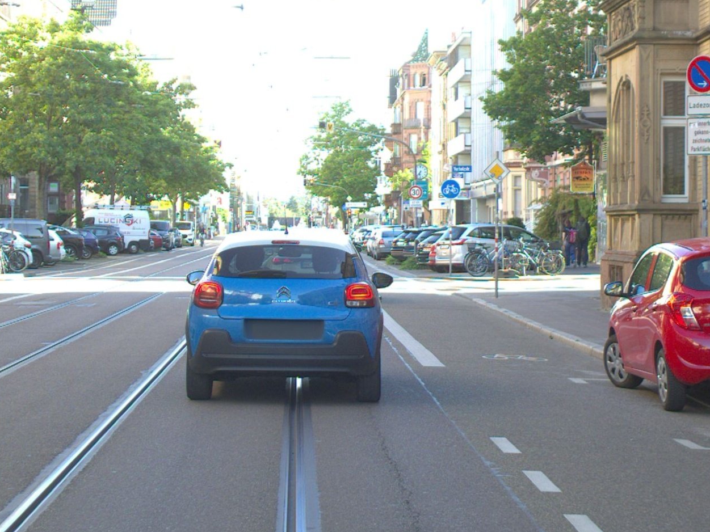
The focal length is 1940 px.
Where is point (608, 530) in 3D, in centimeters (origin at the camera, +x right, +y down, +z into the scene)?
(130, 135, 999)

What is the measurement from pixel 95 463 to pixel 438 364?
9.32 meters

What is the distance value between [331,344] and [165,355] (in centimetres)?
667

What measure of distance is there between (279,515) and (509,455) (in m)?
3.39

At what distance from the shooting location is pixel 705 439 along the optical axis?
1503 cm

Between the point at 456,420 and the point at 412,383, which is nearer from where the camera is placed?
the point at 456,420

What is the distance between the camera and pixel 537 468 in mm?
12597

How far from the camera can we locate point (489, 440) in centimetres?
1414

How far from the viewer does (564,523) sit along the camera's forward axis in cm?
1016

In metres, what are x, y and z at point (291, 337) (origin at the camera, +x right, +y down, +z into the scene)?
(-0.52, 0.58, 15.95)

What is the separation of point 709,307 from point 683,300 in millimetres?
325

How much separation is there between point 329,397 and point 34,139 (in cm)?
5976

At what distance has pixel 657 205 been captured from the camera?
105ft

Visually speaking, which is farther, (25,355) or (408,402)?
(25,355)

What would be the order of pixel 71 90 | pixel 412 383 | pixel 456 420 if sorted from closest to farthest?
1. pixel 456 420
2. pixel 412 383
3. pixel 71 90

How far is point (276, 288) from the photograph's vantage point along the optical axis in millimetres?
16109

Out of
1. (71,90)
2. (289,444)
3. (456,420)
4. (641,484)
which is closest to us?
(641,484)

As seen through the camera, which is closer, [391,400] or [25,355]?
[391,400]

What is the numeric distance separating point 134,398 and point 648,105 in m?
17.9

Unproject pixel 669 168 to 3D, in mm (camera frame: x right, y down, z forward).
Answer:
(5189, -1609, 32137)

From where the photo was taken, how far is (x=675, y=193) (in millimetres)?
32147

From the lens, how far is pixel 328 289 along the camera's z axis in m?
16.1

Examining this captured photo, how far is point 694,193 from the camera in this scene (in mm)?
32392
